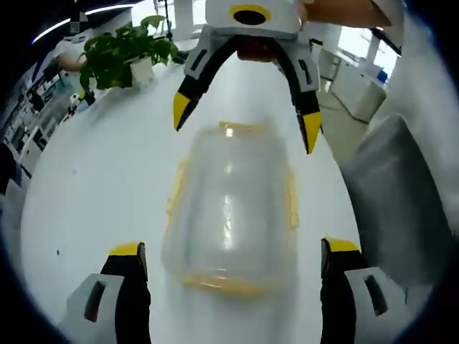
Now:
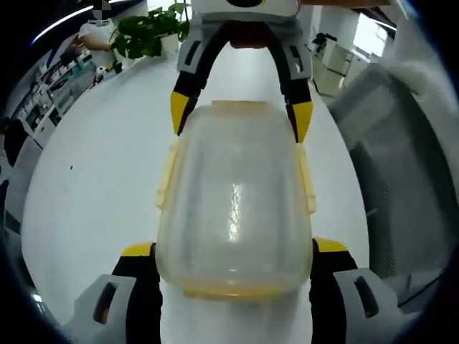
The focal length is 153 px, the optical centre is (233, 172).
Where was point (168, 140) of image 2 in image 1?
[154, 260]
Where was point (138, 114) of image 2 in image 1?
[109, 200]
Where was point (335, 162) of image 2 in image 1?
hidden
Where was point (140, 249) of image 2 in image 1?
on the gripper
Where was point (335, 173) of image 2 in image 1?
hidden
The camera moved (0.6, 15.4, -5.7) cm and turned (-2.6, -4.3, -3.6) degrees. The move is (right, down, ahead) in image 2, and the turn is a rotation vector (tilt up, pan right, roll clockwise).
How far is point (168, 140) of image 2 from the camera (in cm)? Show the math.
Same point in image 1: (154, 260)
Lens distortion: too large to triangulate
Depth by eye: about 22.4 cm
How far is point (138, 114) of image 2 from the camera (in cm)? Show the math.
Same point in image 1: (109, 200)
Lens distortion: too large to triangulate
Depth by eye: about 26.8 cm
